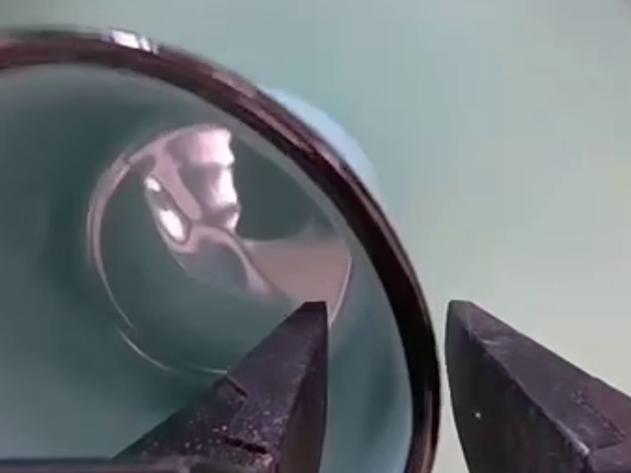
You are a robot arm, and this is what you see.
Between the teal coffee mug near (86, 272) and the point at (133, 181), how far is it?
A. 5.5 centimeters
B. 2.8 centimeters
B. 2.8 centimeters
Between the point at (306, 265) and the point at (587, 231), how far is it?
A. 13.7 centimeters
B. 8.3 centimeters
B. 8.3 centimeters
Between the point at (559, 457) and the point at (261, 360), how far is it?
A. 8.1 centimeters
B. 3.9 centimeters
B. 3.9 centimeters
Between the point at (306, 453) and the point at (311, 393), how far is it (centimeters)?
0.8 centimeters
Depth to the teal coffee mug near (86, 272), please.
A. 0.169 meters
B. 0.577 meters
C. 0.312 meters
A. 0.169 meters
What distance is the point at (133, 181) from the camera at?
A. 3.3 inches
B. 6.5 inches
B. 6.5 inches
